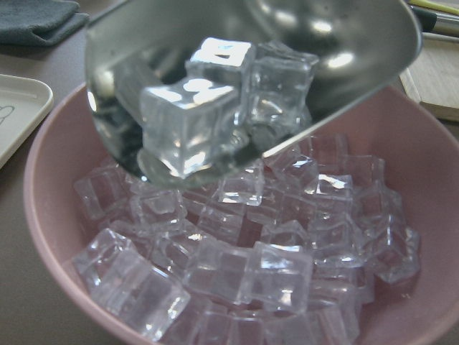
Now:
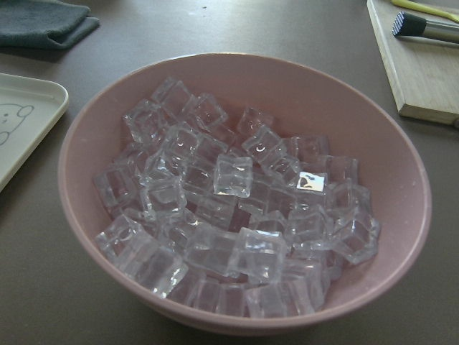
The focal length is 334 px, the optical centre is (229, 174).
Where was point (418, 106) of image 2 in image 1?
[435, 104]
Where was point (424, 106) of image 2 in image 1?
[442, 103]
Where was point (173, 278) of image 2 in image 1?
[171, 310]
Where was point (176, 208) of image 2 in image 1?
[174, 220]
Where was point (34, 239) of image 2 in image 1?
[8, 259]
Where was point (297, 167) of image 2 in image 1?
[315, 170]
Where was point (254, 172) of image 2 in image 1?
[265, 176]
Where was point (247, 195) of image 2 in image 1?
[258, 203]
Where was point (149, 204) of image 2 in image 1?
[141, 215]
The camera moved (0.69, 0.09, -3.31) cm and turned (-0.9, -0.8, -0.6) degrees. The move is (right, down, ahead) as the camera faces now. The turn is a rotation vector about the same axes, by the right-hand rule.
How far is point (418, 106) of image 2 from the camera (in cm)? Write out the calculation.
In image 1: (435, 104)
Lens distortion: small
Without the rotation = (435, 104) rotated by (0.9, 0.8, 0.6) degrees = (443, 100)
Shift in x = 443 − 418 = 25 px
Pixels from centre = 443 − 229 = 214 px
Depth = (focal length × move right − pixels from centre × move ahead) ÷ shift = (334 × 0.69 − 214 × (-3.31)) ÷ 25 = (230.46 − (-708.34)) ÷ 25 = 938.8 ÷ 25 = 37.6 cm
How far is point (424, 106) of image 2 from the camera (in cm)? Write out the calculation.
In image 1: (442, 103)
Lens distortion: small
Without the rotation = (442, 103) rotated by (0.9, 0.8, 0.6) degrees = (450, 99)
Shift in x = 450 − 424 = 26 px
Pixels from centre = 450 − 229 = 221 px
Depth = (focal length × move right − pixels from centre × move ahead) ÷ shift = (334 × 0.69 − 221 × (-3.31)) ÷ 26 = (230.46 − (-731.51)) ÷ 26 = 961.97 ÷ 26 = 37.0 cm
